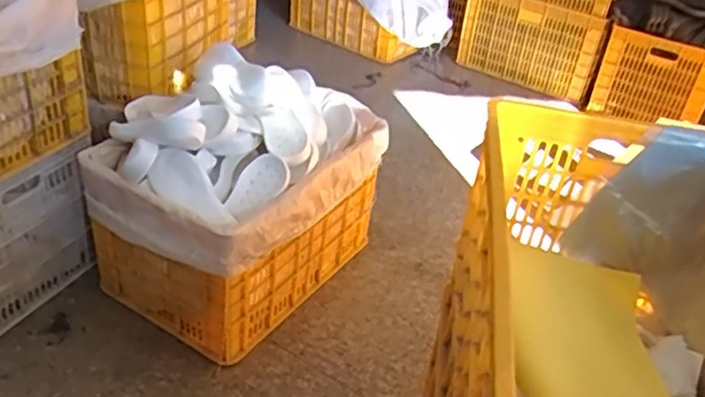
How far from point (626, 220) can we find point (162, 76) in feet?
3.654

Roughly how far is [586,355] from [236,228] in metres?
0.724

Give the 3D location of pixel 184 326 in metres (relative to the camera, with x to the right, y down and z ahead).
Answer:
(-0.400, 0.304, 1.569)

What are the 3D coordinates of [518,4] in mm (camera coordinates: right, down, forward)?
(684, -797, 2713)

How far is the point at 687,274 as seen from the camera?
112.0 cm

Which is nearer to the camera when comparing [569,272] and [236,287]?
[569,272]

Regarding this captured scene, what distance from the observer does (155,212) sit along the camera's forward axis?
138.7 cm

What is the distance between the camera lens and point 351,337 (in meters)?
1.692

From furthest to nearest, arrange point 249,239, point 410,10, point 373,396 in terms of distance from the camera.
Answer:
point 410,10 → point 373,396 → point 249,239

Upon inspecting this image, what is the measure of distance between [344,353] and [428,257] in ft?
1.597

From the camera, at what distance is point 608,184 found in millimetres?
1111

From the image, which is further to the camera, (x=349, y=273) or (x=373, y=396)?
(x=349, y=273)

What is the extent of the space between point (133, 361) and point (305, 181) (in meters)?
0.576

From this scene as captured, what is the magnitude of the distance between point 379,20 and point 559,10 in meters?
0.733

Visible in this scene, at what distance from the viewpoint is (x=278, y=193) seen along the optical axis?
56.76 inches

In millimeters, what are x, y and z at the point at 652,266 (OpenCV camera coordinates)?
(522, 118, 1149)

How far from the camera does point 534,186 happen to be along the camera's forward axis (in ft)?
3.812

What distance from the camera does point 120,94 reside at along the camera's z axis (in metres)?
1.643

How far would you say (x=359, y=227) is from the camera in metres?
1.887

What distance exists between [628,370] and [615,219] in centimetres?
29.0

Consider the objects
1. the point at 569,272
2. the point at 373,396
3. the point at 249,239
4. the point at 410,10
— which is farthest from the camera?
the point at 410,10

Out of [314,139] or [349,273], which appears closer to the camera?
[314,139]

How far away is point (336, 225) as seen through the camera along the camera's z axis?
1757mm
